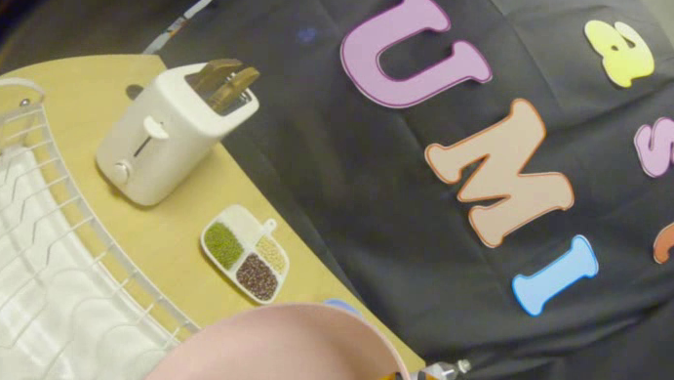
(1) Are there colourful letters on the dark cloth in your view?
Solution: Yes, several colourful letters are on the dark cloth.
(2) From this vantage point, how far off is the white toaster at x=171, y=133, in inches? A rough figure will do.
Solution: 14
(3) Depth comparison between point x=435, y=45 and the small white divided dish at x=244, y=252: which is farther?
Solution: point x=435, y=45
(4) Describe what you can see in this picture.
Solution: A light wooden tabletop holds a white toaster with brown slices in it, a divided dish of green, dark and pale grain-like contents, a white wire rack and a pink rounded object, beside a dark cloth with colourful letters.
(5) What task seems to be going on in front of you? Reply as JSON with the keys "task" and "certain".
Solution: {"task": "possibly handling items in a kitchen-like setup; the exact task is unclear", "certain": false}
